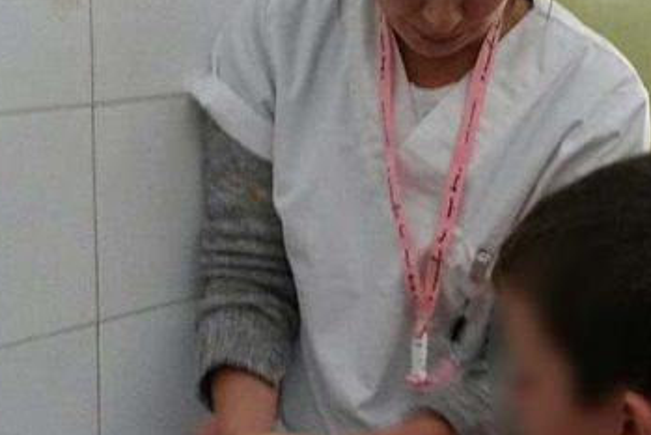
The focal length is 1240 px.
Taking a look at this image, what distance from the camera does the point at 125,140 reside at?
1.17 meters

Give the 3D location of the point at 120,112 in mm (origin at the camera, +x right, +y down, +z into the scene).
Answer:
(-188, -96, 1156)

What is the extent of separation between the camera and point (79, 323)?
117 cm

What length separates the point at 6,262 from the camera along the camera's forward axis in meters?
1.11

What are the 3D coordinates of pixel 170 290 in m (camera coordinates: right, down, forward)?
(-0.15, 0.07, 1.24)

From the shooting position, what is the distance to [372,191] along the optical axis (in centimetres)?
115

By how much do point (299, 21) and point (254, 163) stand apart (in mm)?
142

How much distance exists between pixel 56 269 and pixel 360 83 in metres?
0.33

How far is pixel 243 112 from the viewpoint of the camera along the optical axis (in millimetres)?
1175

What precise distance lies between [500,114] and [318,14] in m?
0.20

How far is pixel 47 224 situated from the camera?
1130 millimetres

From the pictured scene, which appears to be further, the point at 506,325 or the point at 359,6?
the point at 359,6

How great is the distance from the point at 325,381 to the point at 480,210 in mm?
223

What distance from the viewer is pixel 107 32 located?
113 cm

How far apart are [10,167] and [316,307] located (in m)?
0.30

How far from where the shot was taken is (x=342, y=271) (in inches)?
45.5

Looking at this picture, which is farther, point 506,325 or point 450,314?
point 450,314

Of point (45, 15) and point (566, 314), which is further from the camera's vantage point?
point (45, 15)

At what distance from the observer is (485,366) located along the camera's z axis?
114cm

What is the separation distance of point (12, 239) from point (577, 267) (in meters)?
0.60

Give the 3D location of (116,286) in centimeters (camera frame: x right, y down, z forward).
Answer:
(-20, 7, 119)
